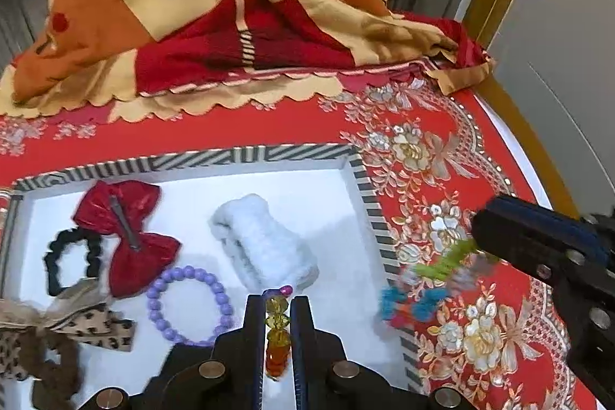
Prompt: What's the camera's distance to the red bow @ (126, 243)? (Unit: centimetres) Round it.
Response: Looking through the camera, the red bow @ (126, 243) is about 25 centimetres away.

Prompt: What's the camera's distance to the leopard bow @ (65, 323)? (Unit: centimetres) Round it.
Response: Looking through the camera, the leopard bow @ (65, 323) is about 20 centimetres away.

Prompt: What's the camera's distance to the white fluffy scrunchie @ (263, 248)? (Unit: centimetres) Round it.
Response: Looking through the camera, the white fluffy scrunchie @ (263, 248) is about 23 centimetres away.

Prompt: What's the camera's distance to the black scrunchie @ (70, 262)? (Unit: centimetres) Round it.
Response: Looking through the camera, the black scrunchie @ (70, 262) is about 25 centimetres away.

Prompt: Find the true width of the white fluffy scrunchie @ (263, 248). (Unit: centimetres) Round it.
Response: The width across the white fluffy scrunchie @ (263, 248) works out to 5 centimetres.

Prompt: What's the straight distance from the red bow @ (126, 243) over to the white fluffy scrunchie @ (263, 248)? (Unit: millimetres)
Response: The red bow @ (126, 243) and the white fluffy scrunchie @ (263, 248) are 114 millimetres apart.

